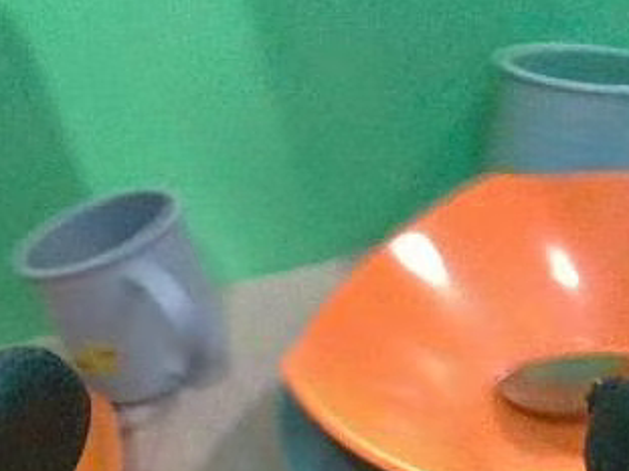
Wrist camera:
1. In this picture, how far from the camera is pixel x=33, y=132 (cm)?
43.3 cm.
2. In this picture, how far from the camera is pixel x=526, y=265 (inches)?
13.7 in.
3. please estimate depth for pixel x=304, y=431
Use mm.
282 mm.
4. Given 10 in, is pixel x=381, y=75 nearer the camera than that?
No.
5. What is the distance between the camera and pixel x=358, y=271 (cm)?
32.9 cm.
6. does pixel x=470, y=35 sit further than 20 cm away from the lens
Yes.
